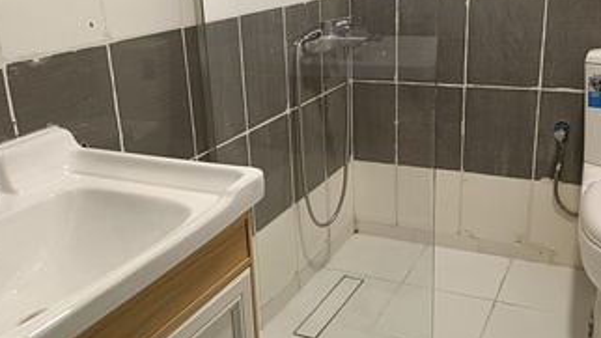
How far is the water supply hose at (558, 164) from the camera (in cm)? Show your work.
Edge pixels: (559, 121), (567, 217)
Real span ~ 32.7 cm
Span in pixels = sqrt((567 - 559)**2 + (217 - 121)**2) = 96 px
Focal length ~ 620 px
Distance = focal length * real span / span in pixels = 620 * 32.7 / 96 = 211.2 cm
